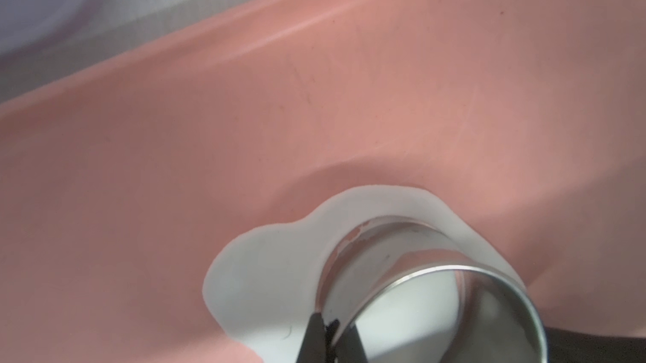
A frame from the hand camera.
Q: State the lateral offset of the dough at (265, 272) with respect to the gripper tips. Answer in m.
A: Left: 0.017m.
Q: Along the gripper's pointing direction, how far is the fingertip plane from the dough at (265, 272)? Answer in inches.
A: Around 0.7in.
